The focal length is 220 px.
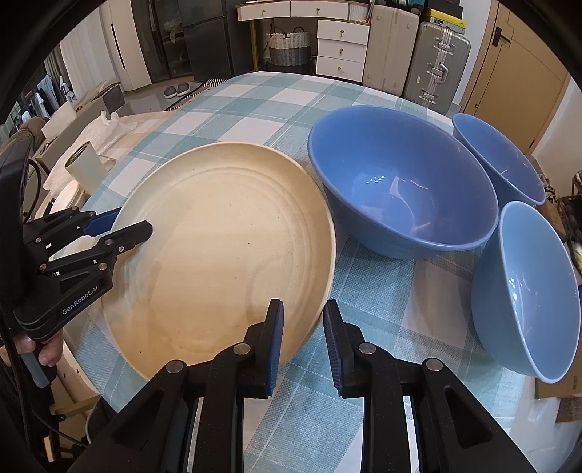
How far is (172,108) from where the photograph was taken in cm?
138.3

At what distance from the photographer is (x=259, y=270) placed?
165 mm

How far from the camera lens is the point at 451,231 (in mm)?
183

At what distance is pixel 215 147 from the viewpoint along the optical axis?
17.5 centimetres

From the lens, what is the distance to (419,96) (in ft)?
3.897

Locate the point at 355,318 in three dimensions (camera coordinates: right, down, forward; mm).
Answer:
(49, 60, 192)

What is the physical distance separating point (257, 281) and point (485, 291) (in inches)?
7.54

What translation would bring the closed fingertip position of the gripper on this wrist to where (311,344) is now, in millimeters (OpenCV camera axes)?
(7, 42, 53)

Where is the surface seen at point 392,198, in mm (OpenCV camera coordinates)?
(104, -62, 237)

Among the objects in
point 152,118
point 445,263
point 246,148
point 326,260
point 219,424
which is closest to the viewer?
point 219,424

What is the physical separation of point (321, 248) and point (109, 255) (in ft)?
0.566

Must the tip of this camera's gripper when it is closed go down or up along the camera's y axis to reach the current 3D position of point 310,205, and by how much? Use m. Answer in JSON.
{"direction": "up", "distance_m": 0.071}

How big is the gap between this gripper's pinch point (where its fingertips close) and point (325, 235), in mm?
53

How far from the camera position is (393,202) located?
236 millimetres

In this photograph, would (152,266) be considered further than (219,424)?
Yes

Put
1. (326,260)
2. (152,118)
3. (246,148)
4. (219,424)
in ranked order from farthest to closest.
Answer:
(152,118) → (246,148) → (326,260) → (219,424)

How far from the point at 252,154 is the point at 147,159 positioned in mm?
281

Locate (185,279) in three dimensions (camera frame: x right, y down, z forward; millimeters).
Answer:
(-98, 23, 170)

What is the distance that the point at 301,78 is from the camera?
0.450 m

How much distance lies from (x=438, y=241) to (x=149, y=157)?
45.6cm

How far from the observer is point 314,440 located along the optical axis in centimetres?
14.0

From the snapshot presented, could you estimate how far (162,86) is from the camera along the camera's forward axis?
1.751m

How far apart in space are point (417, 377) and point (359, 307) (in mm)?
132

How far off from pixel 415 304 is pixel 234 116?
420 mm

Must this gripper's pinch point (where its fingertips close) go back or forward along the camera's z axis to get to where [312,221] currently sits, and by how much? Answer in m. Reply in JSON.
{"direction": "forward", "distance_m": 0.028}

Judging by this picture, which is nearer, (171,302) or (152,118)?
(171,302)

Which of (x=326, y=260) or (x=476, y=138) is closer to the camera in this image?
(x=326, y=260)
